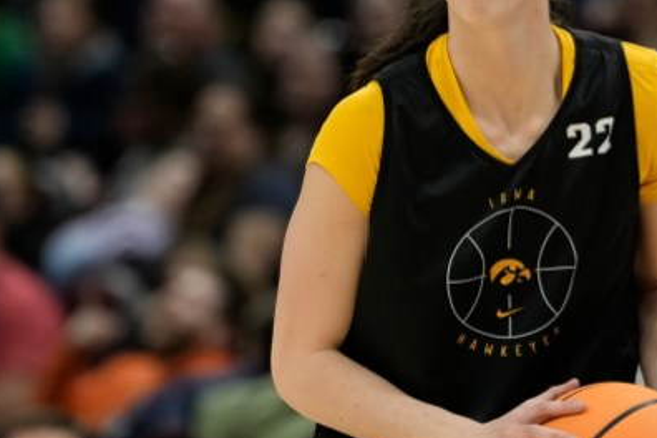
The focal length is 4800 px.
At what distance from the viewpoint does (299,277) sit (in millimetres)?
9103

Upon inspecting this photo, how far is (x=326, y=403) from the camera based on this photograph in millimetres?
9058

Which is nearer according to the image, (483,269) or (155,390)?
(483,269)

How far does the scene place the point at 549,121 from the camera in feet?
30.4

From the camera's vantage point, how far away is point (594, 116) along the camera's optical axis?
30.5 ft

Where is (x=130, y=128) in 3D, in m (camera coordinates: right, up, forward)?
(-1.04, 0.47, 25.05)

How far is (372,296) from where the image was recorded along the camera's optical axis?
364 inches

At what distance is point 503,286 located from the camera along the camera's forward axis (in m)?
9.15

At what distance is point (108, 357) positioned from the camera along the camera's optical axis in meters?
20.4

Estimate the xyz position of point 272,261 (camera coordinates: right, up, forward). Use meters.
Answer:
(-0.23, -0.18, 19.99)

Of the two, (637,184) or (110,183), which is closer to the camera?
(637,184)

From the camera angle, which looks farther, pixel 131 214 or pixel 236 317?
pixel 131 214

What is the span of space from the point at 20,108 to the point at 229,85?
3.82 m

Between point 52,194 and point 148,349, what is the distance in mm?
4630

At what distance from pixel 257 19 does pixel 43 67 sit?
1615 mm

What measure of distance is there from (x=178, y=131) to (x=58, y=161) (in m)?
1.66

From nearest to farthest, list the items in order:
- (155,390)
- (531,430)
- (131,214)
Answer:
(531,430), (155,390), (131,214)

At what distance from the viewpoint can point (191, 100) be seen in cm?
2438

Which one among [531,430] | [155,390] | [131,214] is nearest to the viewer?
[531,430]

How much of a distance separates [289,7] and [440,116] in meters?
15.7

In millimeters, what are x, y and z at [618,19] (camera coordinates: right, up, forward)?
(1351, 933, 22375)

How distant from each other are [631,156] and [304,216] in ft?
2.22

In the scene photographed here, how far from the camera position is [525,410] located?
859 centimetres
